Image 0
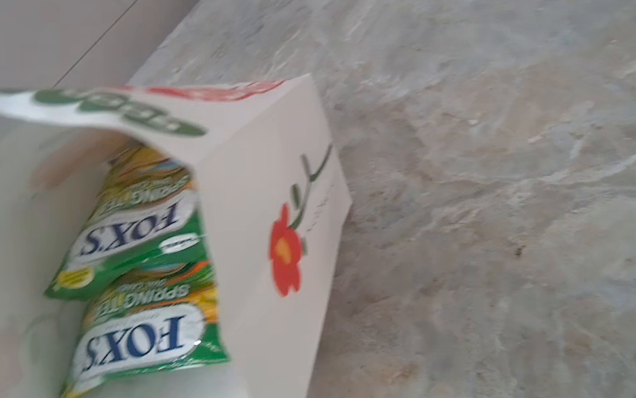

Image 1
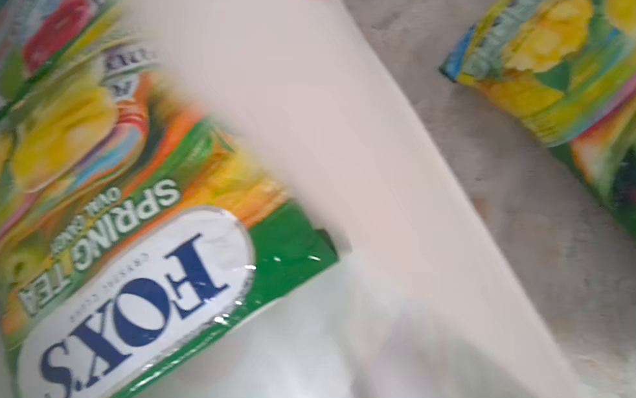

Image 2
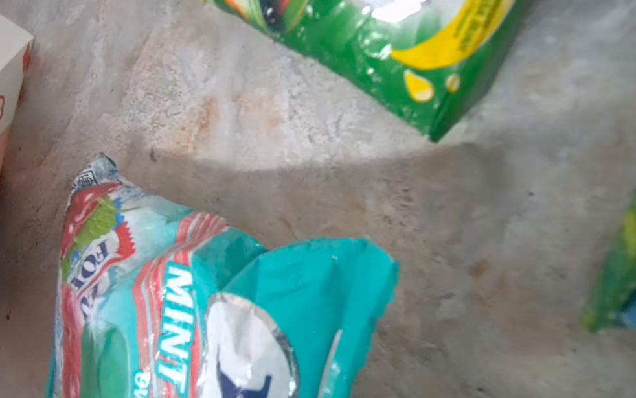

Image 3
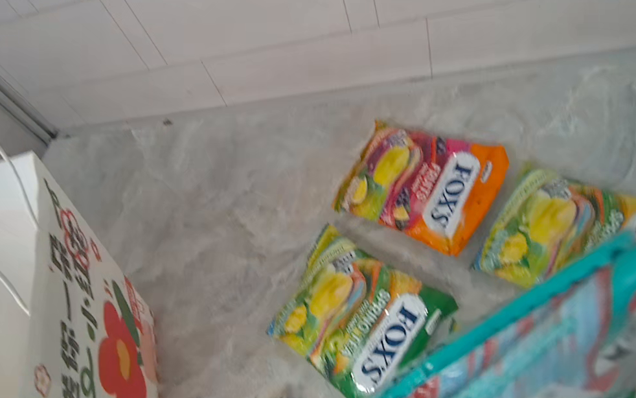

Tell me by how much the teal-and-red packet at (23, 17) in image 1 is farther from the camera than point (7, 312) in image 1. 30 mm
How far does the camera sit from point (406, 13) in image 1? 224 mm
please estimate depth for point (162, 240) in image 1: 147 mm
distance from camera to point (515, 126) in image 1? 197 mm
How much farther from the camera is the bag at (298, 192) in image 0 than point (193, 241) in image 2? 122 mm
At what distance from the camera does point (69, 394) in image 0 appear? 287 mm
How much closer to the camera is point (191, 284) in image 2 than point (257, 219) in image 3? 466 mm
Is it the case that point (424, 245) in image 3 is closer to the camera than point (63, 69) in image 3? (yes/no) yes
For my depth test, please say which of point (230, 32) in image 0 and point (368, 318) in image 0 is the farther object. point (230, 32) in image 0
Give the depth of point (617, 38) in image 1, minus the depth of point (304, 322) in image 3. -295 mm
